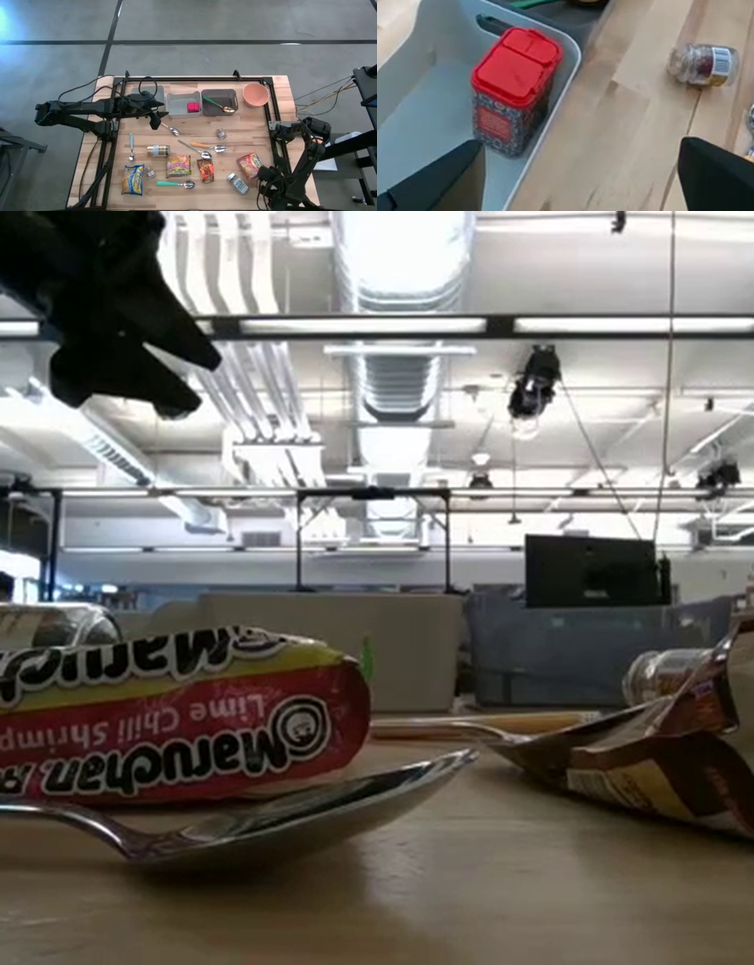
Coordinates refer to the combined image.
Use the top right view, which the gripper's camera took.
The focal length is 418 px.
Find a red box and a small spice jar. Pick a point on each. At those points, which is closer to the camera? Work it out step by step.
Red box: at (515, 89), depth ≈ 28.5 cm
Small spice jar: at (703, 62), depth ≈ 40.7 cm
Comparison: 28.5 < 40.7
Answer: red box
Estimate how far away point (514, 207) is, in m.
0.322
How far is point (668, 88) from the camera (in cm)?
42.3
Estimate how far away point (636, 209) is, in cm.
33.7
